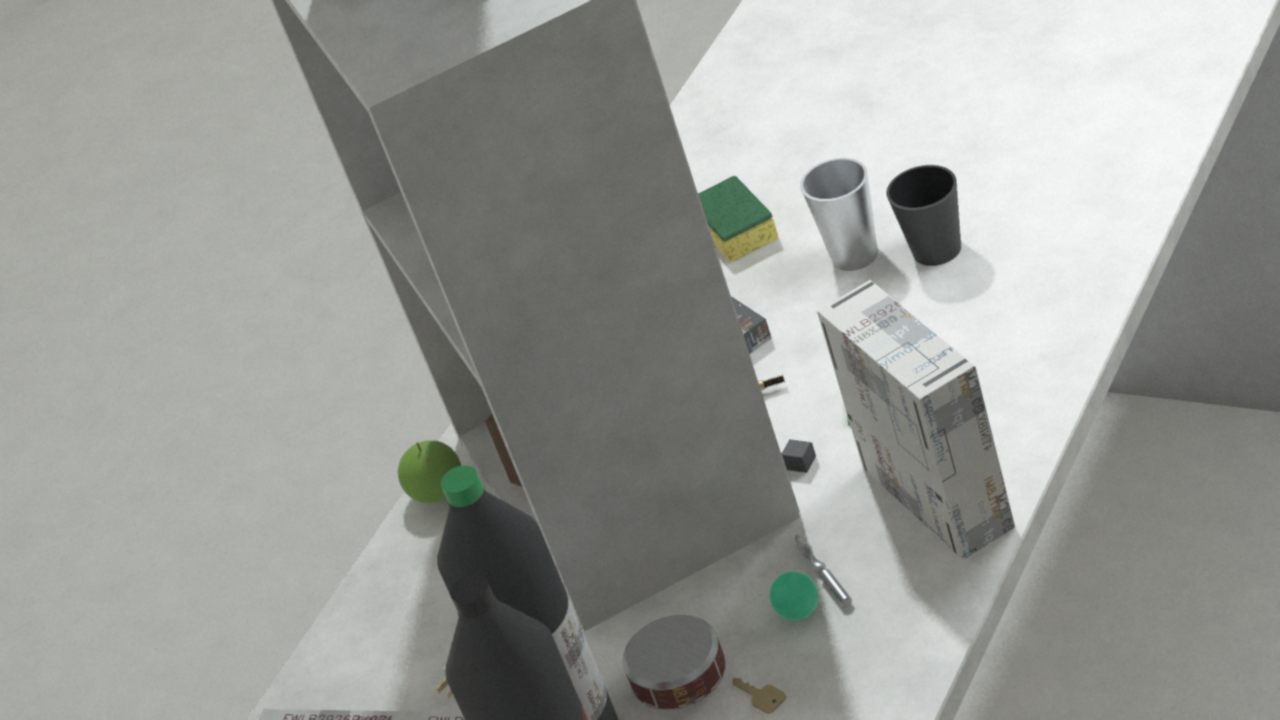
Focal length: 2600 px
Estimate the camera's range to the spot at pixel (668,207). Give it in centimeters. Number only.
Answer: 212
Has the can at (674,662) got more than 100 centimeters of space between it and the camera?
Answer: yes
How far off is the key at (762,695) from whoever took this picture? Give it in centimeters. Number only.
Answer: 220
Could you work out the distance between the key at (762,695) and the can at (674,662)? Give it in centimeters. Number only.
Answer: 8
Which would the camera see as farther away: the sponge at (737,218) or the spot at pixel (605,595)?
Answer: sponge at (737,218)
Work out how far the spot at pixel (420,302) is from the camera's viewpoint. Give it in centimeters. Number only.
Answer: 245
